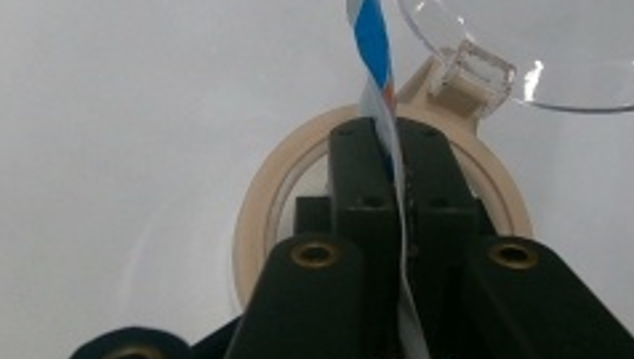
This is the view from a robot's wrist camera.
Along the optical axis, what's the offset from the spot at pixel 427,214 to the spot at pixel 584,267?
A) 10.0 cm
B) 17.1 cm
C) 5.8 cm
=> B
Along the optical axis, what's the offset from the spot at pixel 331,123 to the spot at pixel 331,46?
A) 5.4 cm
B) 11.0 cm
=> B
Estimate how far from the lens the spot at pixel 352,41 is.
A) 13.6 cm
B) 50.6 cm
C) 26.3 cm
D) 97.5 cm
=> C
